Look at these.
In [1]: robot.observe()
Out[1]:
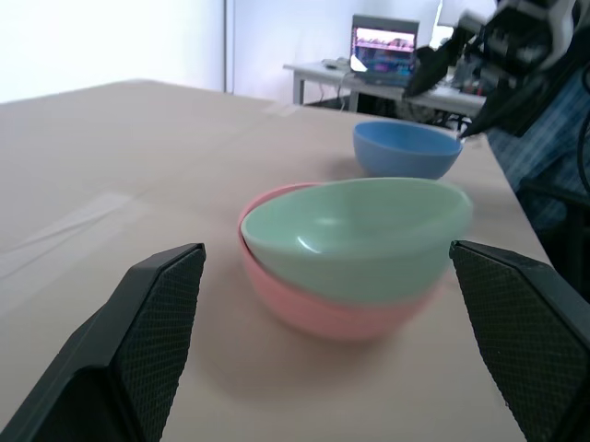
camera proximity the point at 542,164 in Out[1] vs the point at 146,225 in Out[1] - the point at 146,225 in Out[1]
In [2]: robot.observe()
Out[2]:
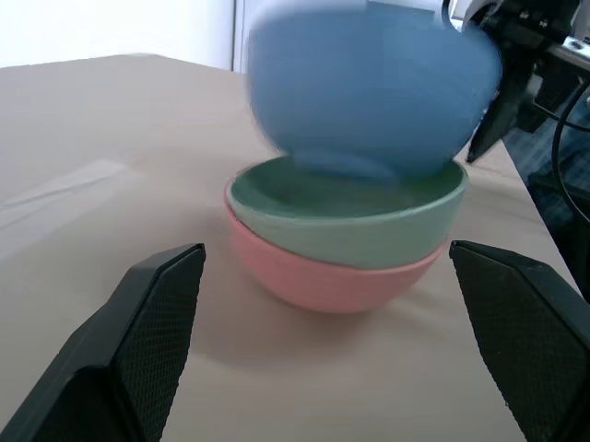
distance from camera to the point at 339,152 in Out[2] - 196 mm
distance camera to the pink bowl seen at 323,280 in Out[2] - 161 mm
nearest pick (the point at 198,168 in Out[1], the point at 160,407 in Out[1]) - the point at 160,407 in Out[1]
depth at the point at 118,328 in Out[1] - 61 mm
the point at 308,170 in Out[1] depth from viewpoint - 464 mm
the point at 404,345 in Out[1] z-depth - 215 mm
